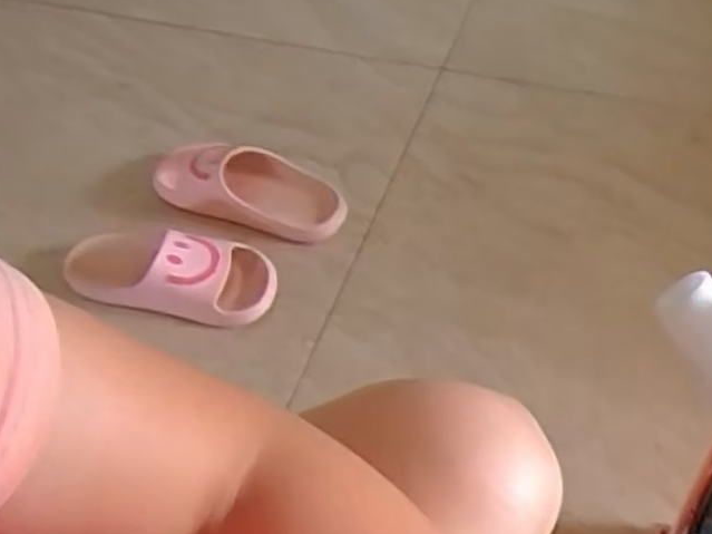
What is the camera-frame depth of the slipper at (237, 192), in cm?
103.5
